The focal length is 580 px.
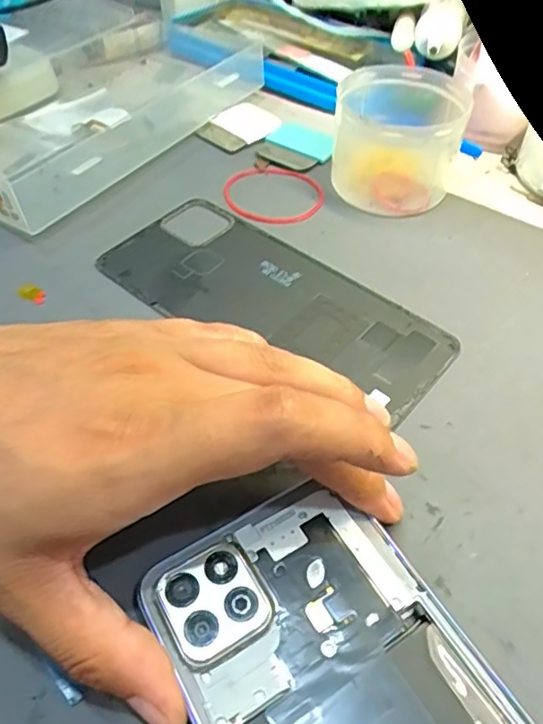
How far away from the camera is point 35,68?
0.359m

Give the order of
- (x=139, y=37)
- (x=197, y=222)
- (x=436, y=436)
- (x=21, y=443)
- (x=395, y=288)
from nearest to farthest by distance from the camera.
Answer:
(x=21, y=443), (x=436, y=436), (x=395, y=288), (x=197, y=222), (x=139, y=37)

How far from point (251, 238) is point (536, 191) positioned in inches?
6.31

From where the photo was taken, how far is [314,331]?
245mm

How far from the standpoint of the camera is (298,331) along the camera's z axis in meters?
0.247

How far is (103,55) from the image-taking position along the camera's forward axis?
1.359 feet

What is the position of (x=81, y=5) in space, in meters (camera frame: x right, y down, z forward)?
(-0.148, -0.276, 0.452)

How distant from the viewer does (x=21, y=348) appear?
161 millimetres

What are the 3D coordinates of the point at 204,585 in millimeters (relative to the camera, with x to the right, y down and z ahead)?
(-19, 64, 167)

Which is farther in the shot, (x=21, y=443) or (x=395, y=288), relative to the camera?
(x=395, y=288)

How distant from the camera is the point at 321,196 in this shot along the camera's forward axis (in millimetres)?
307

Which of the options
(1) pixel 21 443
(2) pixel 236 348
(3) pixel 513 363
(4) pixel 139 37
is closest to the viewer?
(1) pixel 21 443

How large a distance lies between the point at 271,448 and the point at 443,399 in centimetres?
10.6

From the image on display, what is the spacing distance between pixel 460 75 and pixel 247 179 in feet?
0.475

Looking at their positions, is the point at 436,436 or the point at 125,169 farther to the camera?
the point at 125,169

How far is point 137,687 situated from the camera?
0.144 meters

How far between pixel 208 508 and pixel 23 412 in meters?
0.072

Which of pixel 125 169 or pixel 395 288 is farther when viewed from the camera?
pixel 125 169

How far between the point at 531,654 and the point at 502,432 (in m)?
0.076

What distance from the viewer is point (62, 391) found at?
148mm

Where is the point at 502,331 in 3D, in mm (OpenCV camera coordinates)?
(98, -13, 248)

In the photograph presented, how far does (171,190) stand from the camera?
0.312 meters

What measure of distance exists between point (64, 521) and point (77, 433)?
2.1cm
